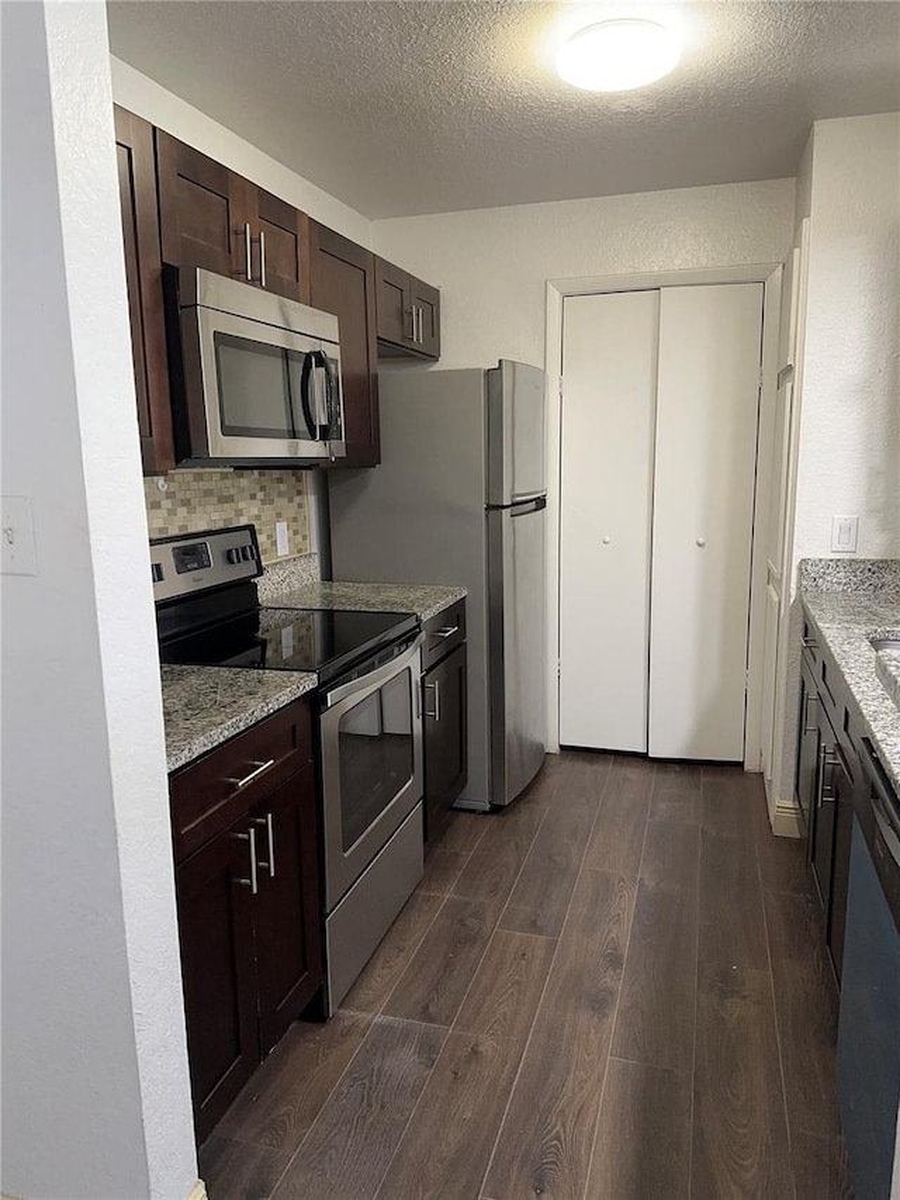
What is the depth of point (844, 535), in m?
2.848
